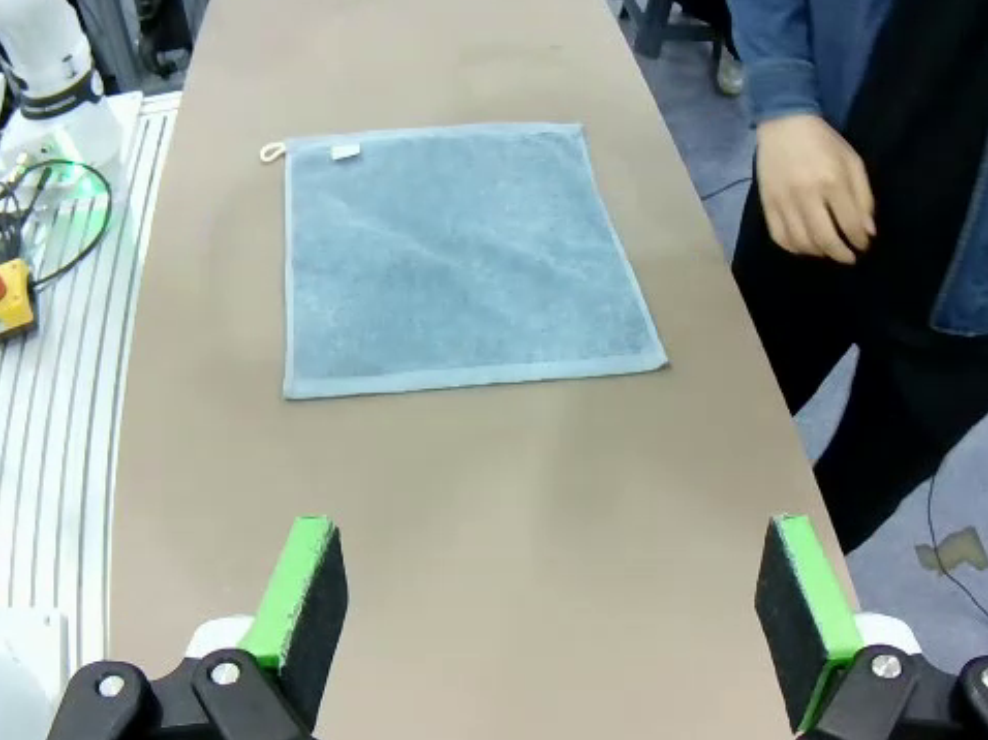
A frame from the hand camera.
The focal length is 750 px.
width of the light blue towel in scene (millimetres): 332
